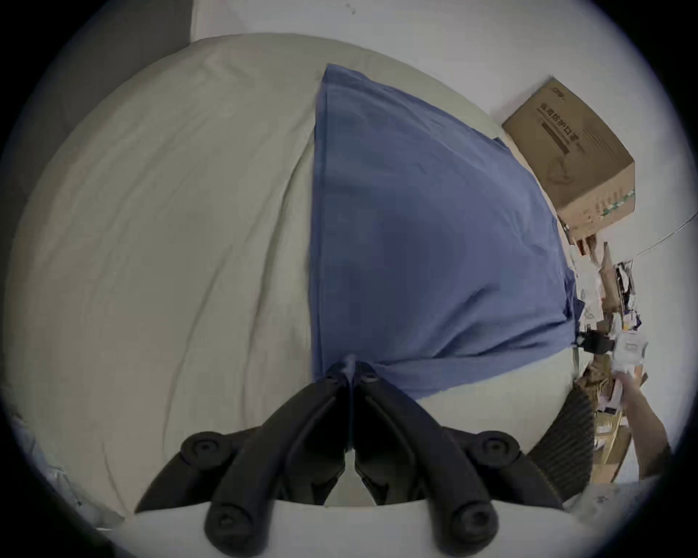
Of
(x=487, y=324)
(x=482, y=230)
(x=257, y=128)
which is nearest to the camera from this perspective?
(x=257, y=128)

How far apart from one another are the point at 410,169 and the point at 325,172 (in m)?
0.085

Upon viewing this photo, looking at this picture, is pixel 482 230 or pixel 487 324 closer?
pixel 487 324

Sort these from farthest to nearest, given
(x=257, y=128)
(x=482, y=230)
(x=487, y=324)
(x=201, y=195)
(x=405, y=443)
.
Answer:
(x=482, y=230) → (x=487, y=324) → (x=257, y=128) → (x=201, y=195) → (x=405, y=443)

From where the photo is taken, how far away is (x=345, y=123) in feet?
0.548

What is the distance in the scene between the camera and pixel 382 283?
14.4 centimetres

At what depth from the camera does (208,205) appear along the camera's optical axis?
10.5cm

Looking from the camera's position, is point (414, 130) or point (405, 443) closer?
point (405, 443)

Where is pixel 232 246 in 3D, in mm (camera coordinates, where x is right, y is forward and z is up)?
(-67, 105, 19)

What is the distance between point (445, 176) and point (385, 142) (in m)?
0.071

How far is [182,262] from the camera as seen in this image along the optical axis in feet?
0.301

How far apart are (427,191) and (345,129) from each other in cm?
9.8

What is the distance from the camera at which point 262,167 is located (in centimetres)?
12.6

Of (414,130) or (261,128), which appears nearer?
(261,128)

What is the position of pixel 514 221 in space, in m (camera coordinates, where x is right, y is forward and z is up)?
(0.208, 0.200, 0.073)

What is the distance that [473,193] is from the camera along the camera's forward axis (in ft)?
0.621

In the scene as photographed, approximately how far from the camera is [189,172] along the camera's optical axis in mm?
105

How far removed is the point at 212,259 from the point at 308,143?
4.75 inches

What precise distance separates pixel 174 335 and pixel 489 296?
0.239 metres

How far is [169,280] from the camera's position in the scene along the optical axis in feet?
0.283

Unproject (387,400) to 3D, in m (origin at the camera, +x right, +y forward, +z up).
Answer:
(0.014, 0.069, -0.046)

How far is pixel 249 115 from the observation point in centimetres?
13.8

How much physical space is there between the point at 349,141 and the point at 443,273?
142mm
